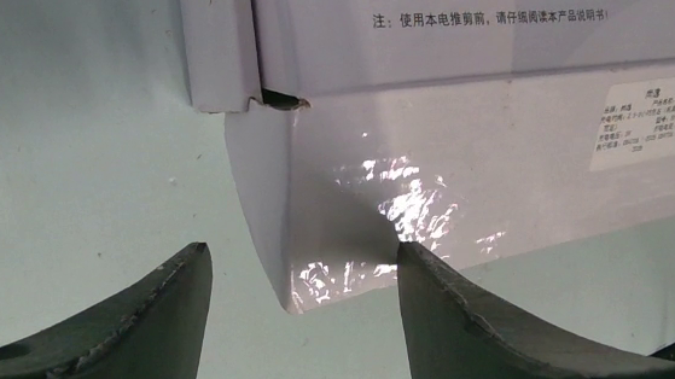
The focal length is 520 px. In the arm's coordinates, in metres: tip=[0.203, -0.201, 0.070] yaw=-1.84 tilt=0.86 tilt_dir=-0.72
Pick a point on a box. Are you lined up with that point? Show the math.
Box: at (516, 124)
Going straight down, the gripper lands at: (302, 257)
Error right in the image ≈ 0.049 m
Error up in the image ≈ 0.038 m
Image right, in the arm's axes = (cos(yaw), sin(yaw)) = (cos(-1.84), sin(-1.84)) = (-0.266, -0.964)
Image up, in the arm's axes = (-sin(yaw), cos(yaw)) = (0.964, -0.266)
Move = error right * image right + error up * image up = 0.049 * (-0.266, -0.964) + 0.038 * (0.964, -0.266) = (0.024, -0.057) m
Target = tip + move = (0.203, -0.201) + (0.024, -0.057) = (0.227, -0.258) m
Distance to move = sqrt(0.024^2 + (-0.057)^2) = 0.062 m
Lined up (within 0.02 m)? 0.062 >= 0.02, so no
